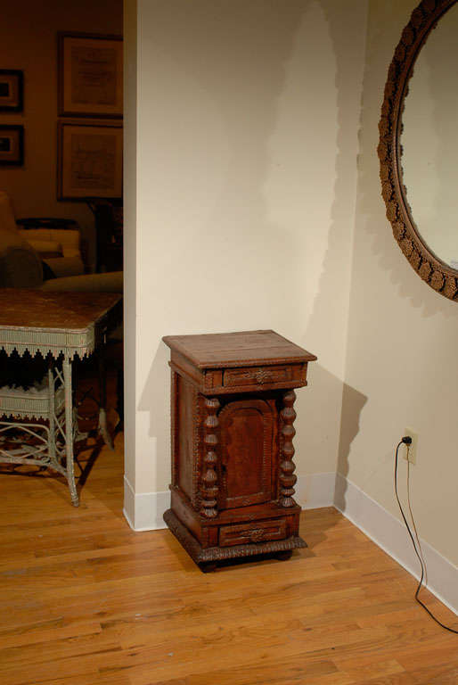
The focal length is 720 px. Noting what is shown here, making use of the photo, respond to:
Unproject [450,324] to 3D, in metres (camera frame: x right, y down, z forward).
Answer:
(0.70, -0.06, 2.26)

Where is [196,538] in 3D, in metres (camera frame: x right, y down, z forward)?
(-0.11, 0.69, 2.52)

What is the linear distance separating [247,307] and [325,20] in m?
1.07

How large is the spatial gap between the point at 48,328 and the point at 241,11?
1.34 metres

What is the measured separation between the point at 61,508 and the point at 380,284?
1552 mm

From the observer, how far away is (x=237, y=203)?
8.64ft

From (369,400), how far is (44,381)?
137 cm

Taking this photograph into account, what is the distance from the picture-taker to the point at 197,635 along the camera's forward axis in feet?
7.03

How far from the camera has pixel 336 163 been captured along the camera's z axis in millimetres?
2730

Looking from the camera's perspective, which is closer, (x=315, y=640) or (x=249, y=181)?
(x=315, y=640)

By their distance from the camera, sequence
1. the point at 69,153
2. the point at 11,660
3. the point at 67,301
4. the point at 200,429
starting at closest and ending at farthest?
the point at 11,660 < the point at 200,429 < the point at 67,301 < the point at 69,153

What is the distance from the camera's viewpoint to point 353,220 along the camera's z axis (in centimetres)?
280

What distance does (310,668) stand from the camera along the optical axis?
202 cm

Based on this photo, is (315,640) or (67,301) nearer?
(315,640)

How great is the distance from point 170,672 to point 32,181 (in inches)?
220

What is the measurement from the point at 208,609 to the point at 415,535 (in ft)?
2.48

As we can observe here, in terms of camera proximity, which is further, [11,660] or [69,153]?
[69,153]

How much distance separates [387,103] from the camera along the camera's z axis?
8.11ft

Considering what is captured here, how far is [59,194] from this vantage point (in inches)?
267

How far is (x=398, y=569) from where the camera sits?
2529 millimetres

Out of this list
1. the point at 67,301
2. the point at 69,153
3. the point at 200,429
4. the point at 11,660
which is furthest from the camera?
the point at 69,153

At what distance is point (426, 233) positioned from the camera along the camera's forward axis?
7.56 ft

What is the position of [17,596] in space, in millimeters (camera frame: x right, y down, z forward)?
(-682, 817, 2309)
